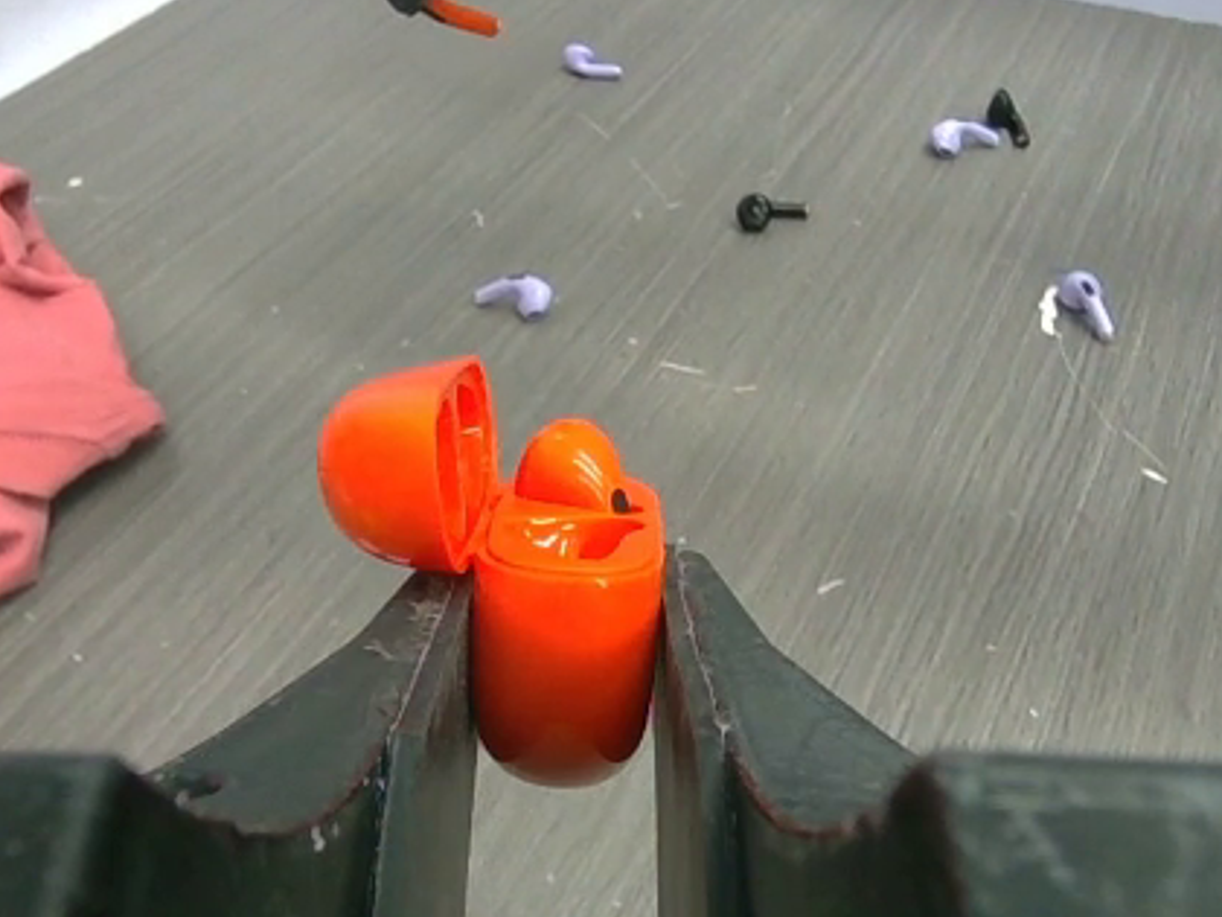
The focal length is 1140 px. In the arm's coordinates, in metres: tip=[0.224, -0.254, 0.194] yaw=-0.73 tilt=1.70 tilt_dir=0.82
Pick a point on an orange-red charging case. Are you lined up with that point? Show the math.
Orange-red charging case: pixel (557, 545)
Where the gripper would land, going straight down: (556, 570)
Error right in the image ≈ 0.002 m
Error up in the image ≈ -0.016 m (as if seen from straight overhead; perspective puts the point's pixel above the landing spot)
Image right, in the arm's axes = (cos(yaw), sin(yaw)) = (cos(-0.73), sin(-0.73)) = (0.745, -0.667)
Image up, in the arm's axes = (-sin(yaw), cos(yaw)) = (0.667, 0.745)
Move = error right * image right + error up * image up = 0.002 * (0.745, -0.667) + (-0.016) * (0.667, 0.745) = (-0.009, -0.013) m
Goal = tip + move = (0.224, -0.254) + (-0.009, -0.013) = (0.215, -0.267) m
Length of the move = sqrt((-0.009)^2 + (-0.013)^2) = 0.016 m
Lined up (within 0.02 m)? 0.016 < 0.02, so yes
